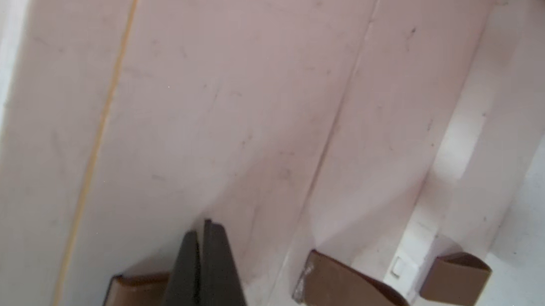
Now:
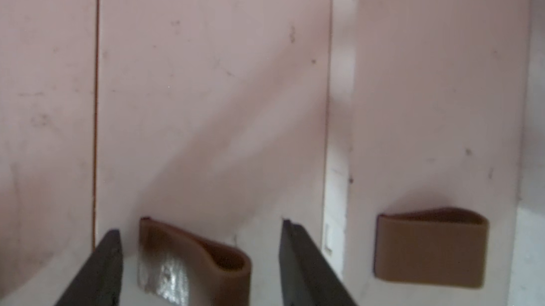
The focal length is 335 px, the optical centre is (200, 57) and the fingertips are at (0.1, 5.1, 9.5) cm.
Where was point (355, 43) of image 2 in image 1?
[474, 144]
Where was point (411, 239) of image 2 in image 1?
[449, 275]
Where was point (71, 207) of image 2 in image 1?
[279, 242]
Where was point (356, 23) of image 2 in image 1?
[479, 131]
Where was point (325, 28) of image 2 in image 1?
[446, 121]
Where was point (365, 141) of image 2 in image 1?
[452, 211]
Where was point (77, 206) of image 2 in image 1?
[282, 242]
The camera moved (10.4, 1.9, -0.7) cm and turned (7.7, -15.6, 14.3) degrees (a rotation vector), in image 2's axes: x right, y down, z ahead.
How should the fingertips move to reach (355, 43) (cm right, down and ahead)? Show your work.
Match in image 1: (474, 144)
Lens distortion: small
Corrected for the turn = (474, 144) rotated by (-7.7, 15.6, -14.3) degrees = (722, 120)
Parallax in x = 722 − 355 = 367 px
Pixels from centre = 722 − 200 = 522 px
Depth = (focal length × move right − pixels from centre × move ahead) / parallax = (335 × 10.4 − 522 × (-0.7)) / 367 = (3484 − (-365.4)) / 367 = 3849.4 / 367 = 10.5 cm
Right of the camera = (x − centre x) × depth / focal length = (355 − 200) × 10.5 / 335 = 4.9 cm
Down from the camera = (y − centre y) × depth / focal length = (43 − 57) × 10.5 / 335 = -0.4 cm
From the fingertips = (right, down, depth) − fingertips = (4.9, -0.4, 10.5) − (0.1, 5.1, 9.5) = (4.8, -5.5, 1.0) cm
Is that point where the fingertips would close? no
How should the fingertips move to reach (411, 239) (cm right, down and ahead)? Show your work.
Match in image 1: (449, 275)
Lens distortion: small
Corrected for the turn = (449, 275) rotated by (-7.7, 15.6, -14.3) degrees = (767, 324)
Parallax in x = 767 − 411 = 356 px
Pixels from centre = 767 − 200 = 567 px
Depth = (focal length × move right − pixels from centre × move ahead) / parallax = (335 × 10.4 − 567 × (-0.7)) / 356 = (3484 − (-396.9)) / 356 = 3880.9 / 356 = 10.9 cm
Right of the camera ≈ 6.9 cm
Down from the camera ≈ 5.6 cm
From the fingertips = (right, down, depth) − fingertips = (6.9, 5.6, 10.9) − (0.1, 5.1, 9.5) = (6.8, 0.5, 1.4) cm
Is that point where the fingertips would close? no
